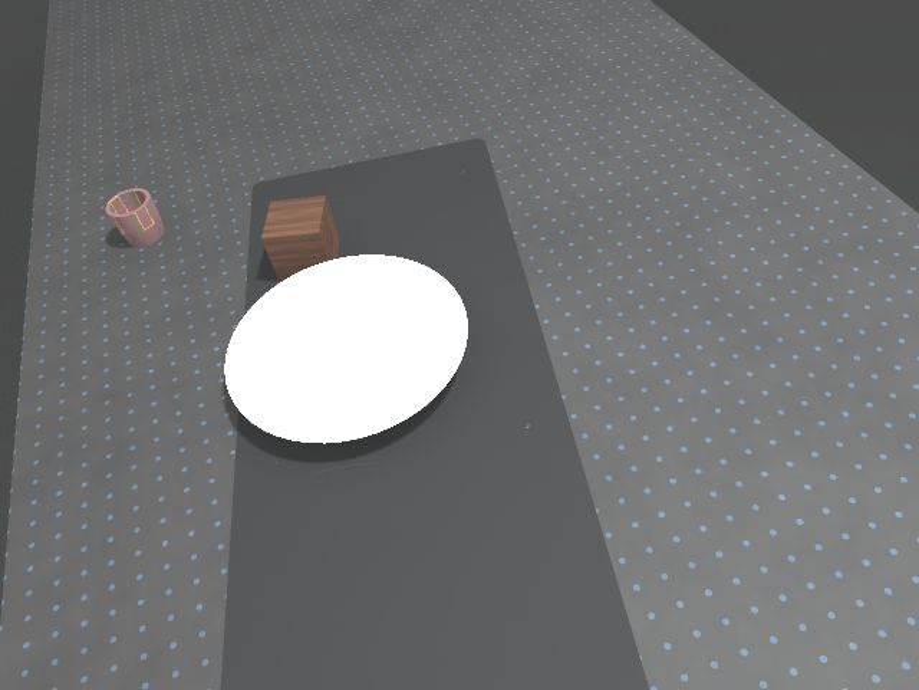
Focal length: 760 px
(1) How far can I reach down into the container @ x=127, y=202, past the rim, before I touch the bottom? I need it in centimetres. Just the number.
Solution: 4
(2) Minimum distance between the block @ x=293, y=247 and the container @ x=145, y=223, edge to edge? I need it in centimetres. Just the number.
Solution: 14
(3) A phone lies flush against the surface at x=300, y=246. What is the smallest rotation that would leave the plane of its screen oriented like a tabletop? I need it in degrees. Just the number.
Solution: 90
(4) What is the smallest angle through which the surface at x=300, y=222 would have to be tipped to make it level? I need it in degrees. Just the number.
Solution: 0
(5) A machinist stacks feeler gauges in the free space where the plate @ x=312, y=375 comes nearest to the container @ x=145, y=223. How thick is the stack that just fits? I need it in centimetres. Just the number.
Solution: 19
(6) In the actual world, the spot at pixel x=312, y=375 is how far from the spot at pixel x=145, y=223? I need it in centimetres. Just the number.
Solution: 28
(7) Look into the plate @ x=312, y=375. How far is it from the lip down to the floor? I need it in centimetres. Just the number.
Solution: 2
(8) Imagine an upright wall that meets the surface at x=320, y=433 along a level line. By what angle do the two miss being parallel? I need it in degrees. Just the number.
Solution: 56
